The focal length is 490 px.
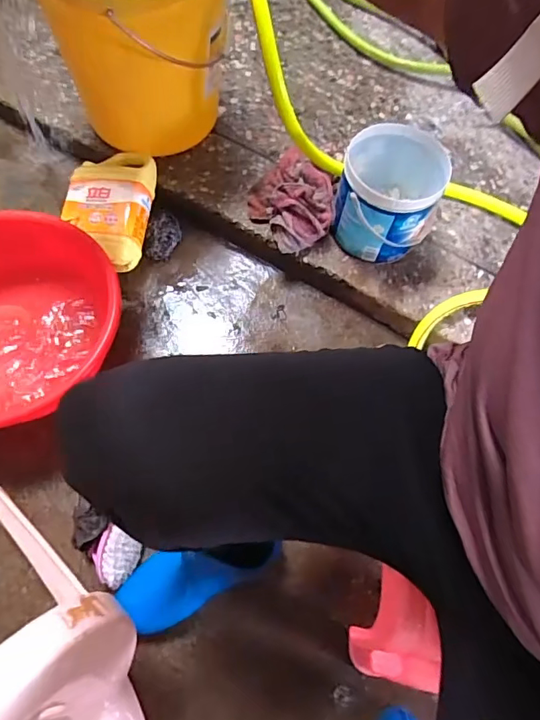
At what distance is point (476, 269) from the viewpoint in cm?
88.7

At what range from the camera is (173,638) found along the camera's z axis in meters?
0.666

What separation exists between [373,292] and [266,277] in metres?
0.198

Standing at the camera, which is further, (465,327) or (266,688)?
(465,327)

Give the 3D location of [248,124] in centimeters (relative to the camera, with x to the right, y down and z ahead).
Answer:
(-4.4, -48.1, 99.1)

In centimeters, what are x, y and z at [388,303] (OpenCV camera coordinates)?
(20.3, -9.8, 83.6)

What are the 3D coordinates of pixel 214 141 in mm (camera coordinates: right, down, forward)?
(-111, -433, 961)

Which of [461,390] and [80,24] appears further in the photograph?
[80,24]

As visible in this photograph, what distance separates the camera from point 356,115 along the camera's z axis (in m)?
1.045

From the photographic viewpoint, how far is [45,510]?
71.9 centimetres

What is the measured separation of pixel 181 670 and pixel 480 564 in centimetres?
46.6

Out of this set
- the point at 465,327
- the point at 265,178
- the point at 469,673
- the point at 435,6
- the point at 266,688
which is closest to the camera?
the point at 435,6

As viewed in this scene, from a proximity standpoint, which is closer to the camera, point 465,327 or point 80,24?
point 80,24

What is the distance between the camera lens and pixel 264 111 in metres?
1.008

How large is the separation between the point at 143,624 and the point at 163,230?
0.641m

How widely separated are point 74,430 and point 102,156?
0.794 meters

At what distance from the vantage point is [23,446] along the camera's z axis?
2.434 ft

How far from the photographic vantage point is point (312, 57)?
3.620ft

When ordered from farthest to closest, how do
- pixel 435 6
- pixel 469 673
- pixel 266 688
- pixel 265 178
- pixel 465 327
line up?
1. pixel 265 178
2. pixel 465 327
3. pixel 266 688
4. pixel 469 673
5. pixel 435 6

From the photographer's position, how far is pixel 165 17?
26.07 inches

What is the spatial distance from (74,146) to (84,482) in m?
0.804

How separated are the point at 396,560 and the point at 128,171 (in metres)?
0.751

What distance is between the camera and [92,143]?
94.3 centimetres
